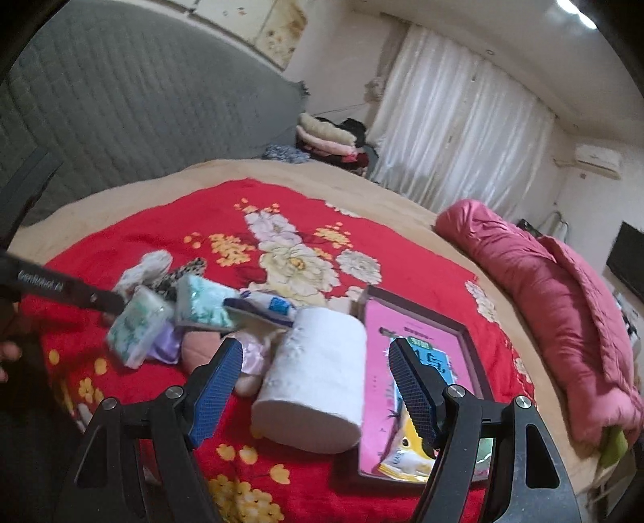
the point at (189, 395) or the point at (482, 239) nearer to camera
the point at (189, 395)

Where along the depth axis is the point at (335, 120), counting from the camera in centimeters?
approximately 243cm

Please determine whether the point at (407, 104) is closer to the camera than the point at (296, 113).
no

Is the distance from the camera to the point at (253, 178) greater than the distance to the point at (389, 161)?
no

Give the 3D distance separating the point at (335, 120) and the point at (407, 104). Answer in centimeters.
approximately 86cm

